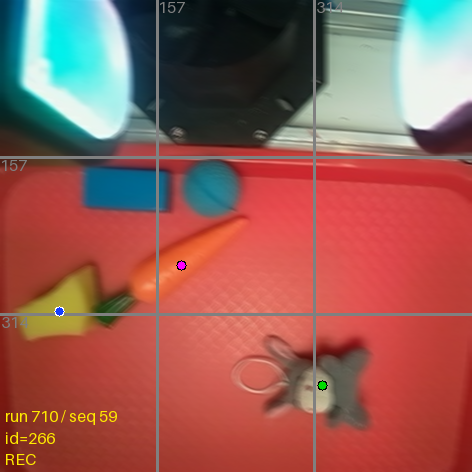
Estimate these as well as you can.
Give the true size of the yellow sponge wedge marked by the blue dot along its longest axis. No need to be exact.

0.06 m.

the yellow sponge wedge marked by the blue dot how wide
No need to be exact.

0.04 m.

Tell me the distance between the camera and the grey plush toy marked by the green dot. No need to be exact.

0.27 m.

